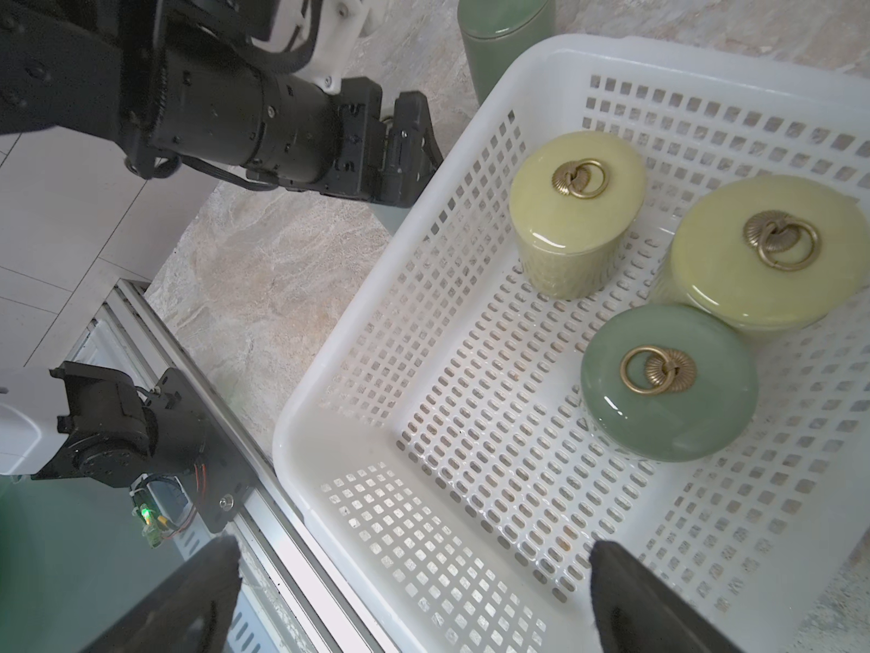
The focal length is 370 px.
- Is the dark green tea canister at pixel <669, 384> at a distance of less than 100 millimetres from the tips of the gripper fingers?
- no
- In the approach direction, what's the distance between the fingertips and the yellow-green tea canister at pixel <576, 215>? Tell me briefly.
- Approx. 175 millimetres.
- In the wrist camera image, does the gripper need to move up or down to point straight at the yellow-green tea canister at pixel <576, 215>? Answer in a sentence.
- Move the hand up.
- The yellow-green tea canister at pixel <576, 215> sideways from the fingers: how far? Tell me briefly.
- 100 millimetres to the right, roughly.
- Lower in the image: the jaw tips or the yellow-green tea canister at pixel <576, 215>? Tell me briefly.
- The jaw tips are lower in the image.
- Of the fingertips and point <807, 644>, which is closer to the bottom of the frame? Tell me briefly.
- Point <807, 644> is nearer the bottom of the frame than the fingertips.
